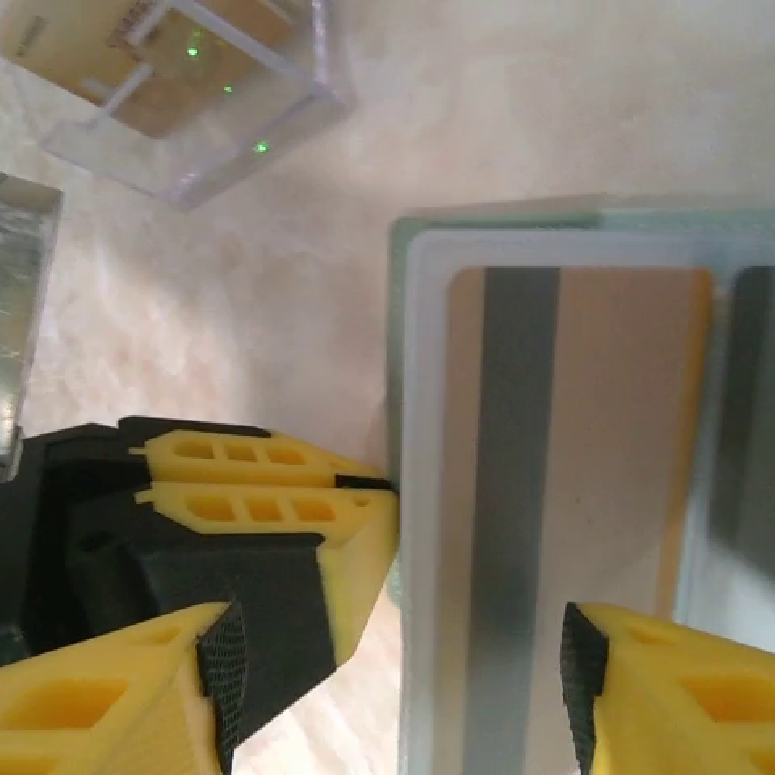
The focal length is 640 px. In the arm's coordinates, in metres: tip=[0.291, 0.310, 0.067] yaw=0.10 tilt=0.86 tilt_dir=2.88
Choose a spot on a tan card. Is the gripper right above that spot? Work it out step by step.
Tan card: at (71, 41)
Going straight down, the gripper lands at: (595, 535)
Gap right in the picture ≈ -0.146 m
Gap up in the picture ≈ 0.120 m
Picture right, in the arm's axes = (cos(yaw), sin(yaw)) = (cos(0.10), sin(0.10)) = (0.995, 0.100)
Picture up, in the arm's axes = (-sin(yaw), cos(yaw)) = (-0.100, 0.995)
Move = gap right * picture right + gap up * picture up = -0.146 * (0.995, 0.100) + 0.120 * (-0.100, 0.995) = (-0.157, 0.105) m
New position = tip + move = (0.291, 0.310) + (-0.157, 0.105) = (0.134, 0.415) m
Distance to move = sqrt((-0.157)^2 + 0.105^2) = 0.189 m
Lined up (within 0.02 m)? 0.189 >= 0.02, so no
